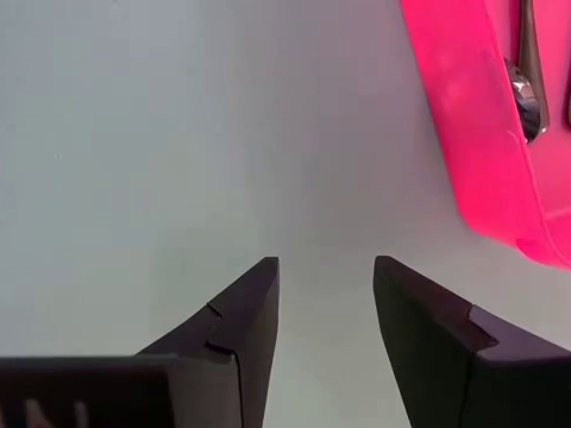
[request] Estimate the camera's range to point (359, 123). [centimetres] Tell me briefly.
[reply] Seen from the camera, point (359, 123) lies at a depth of 19 cm.
[request] Calculate the distance from point (252, 207) to point (359, 123). [centimetres] Tell me briefly.
[reply] In the real scene, point (252, 207) and point (359, 123) are separated by 7 cm, point to point.
[request] What's the 3D distance point (249, 238) to point (256, 192)? [centimetres] Tell me briefly.
[reply] The 3D distance between point (249, 238) and point (256, 192) comes to 2 cm.
[request] Can you tell how far point (337, 175) is from the camera? [centimetres] Tell me briefly.
[reply] The estimated depth of point (337, 175) from the camera is 19 cm.
[request] Say the depth of point (251, 369). [centimetres] Tell me briefly.
[reply] The range from the camera to point (251, 369) is 7 cm.
[request] Depth estimate for point (256, 192), please. [centimetres] Tell me briefly.
[reply] Point (256, 192) is at a depth of 19 cm.
[request] Give the 3D distance separating point (337, 175) and point (86, 38). [centimetres] Tell me briefly.
[reply] Measured in 3D, the distance from point (337, 175) to point (86, 38) is 13 cm.
[request] What is the distance between the camera and point (249, 238)? [centimetres] Tell me briefly.
[reply] The camera sees point (249, 238) at a depth of 19 cm.
